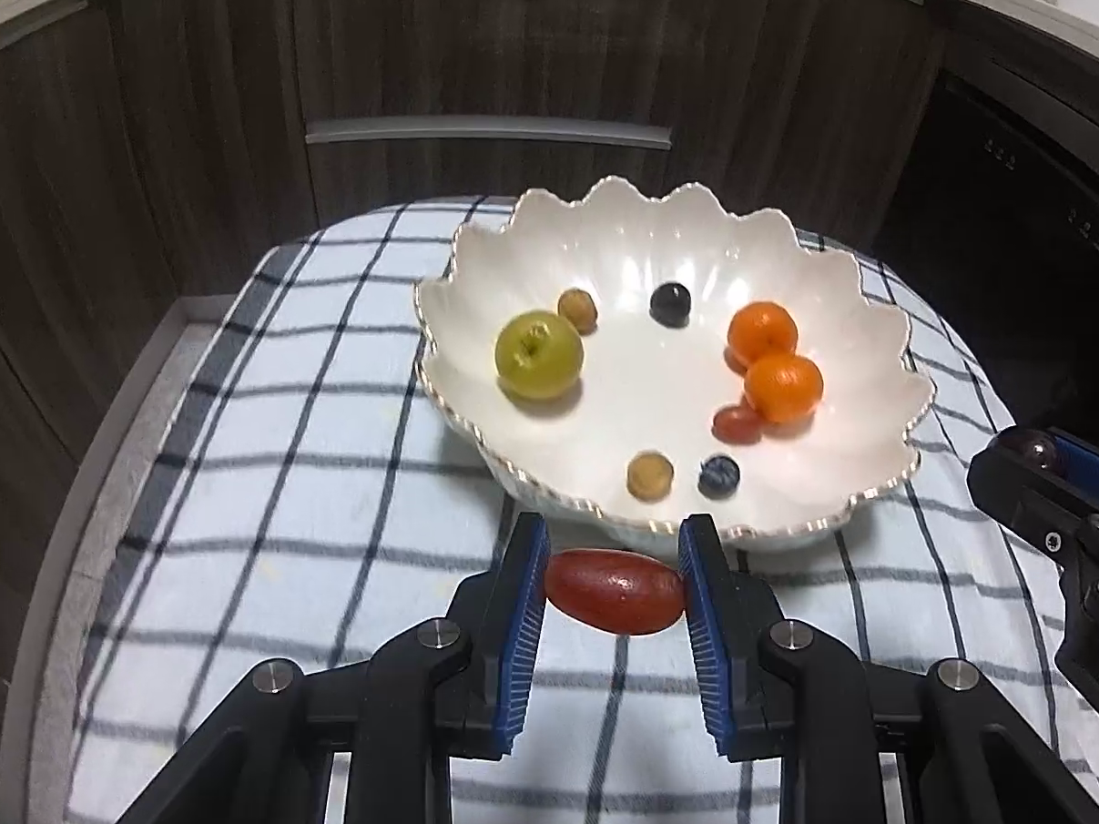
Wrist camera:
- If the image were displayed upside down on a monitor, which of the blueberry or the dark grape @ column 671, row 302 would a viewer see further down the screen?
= the dark grape
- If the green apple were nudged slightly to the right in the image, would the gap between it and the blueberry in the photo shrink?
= yes
